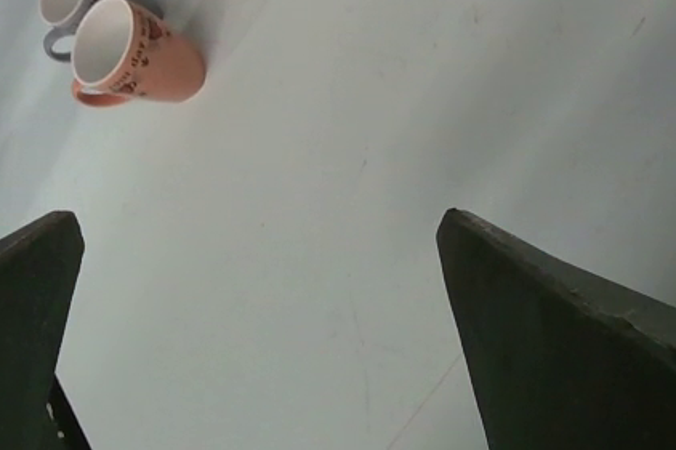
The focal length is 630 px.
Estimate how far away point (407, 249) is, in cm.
37.0
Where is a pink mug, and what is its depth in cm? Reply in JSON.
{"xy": [125, 53], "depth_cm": 42.9}
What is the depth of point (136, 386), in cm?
47.7
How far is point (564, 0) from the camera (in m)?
0.345
